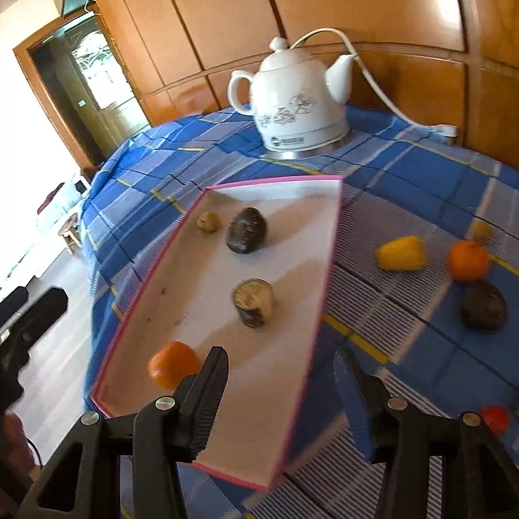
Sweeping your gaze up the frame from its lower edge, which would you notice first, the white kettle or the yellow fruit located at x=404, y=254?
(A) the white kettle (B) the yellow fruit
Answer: (B)
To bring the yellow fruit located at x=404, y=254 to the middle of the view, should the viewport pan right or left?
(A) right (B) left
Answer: (A)
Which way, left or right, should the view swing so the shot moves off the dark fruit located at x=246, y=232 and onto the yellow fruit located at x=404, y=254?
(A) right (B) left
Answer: (A)
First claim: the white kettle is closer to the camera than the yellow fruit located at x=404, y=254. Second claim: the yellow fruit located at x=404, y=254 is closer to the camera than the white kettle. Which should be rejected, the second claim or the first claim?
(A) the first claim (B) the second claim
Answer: (A)
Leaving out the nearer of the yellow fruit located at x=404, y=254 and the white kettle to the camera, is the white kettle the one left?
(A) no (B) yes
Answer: (B)
